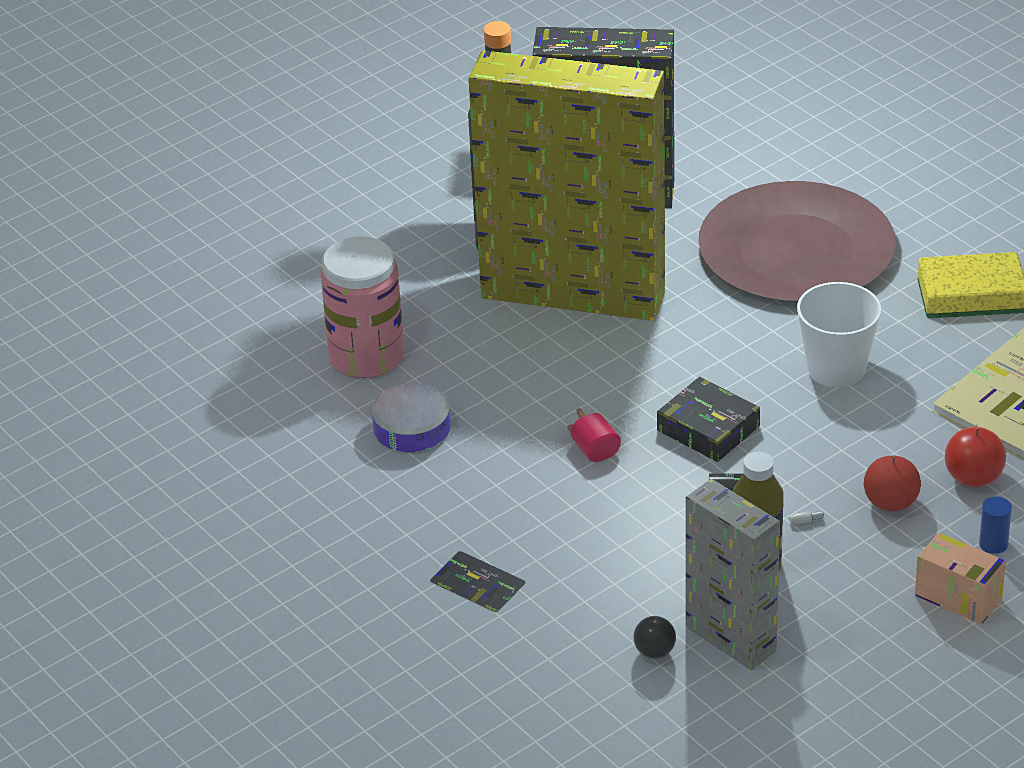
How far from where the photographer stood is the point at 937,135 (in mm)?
3642

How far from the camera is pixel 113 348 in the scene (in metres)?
3.388

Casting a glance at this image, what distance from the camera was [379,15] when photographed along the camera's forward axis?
389.4cm

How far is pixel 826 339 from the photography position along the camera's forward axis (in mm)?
3231

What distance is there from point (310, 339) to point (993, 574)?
859mm

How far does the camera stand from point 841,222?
3506 mm

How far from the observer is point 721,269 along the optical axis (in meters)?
3.432

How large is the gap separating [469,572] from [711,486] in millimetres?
314

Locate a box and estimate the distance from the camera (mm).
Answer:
[731,573], 2902 mm

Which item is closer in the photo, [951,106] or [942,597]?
[942,597]

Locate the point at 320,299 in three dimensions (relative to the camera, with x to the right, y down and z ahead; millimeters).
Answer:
(-222, -98, 3442)

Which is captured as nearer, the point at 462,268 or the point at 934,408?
the point at 934,408

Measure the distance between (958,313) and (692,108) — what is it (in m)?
0.512

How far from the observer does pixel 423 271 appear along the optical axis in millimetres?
3475

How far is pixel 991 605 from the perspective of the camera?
3.001m

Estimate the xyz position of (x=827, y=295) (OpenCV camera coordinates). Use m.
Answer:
(0.350, -0.098, 3.294)

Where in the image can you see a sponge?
(971, 285)

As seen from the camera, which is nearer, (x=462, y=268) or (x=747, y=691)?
(x=747, y=691)

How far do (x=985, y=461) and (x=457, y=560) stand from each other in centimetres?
56.4
